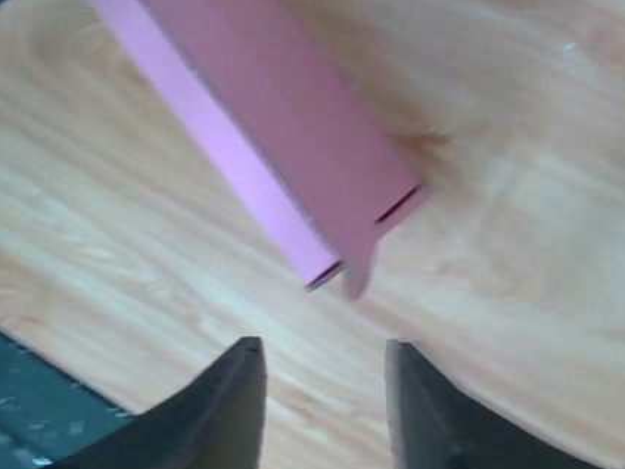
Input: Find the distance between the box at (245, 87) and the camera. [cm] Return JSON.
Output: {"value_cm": 18.7}
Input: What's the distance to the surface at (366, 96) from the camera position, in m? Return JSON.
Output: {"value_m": 0.260}
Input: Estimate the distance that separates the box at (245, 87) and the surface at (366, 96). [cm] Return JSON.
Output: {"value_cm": 8.4}
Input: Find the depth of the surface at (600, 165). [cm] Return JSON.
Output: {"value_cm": 23.5}
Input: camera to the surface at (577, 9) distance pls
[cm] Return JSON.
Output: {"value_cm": 22.6}
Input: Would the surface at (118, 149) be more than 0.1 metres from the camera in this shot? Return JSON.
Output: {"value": true}
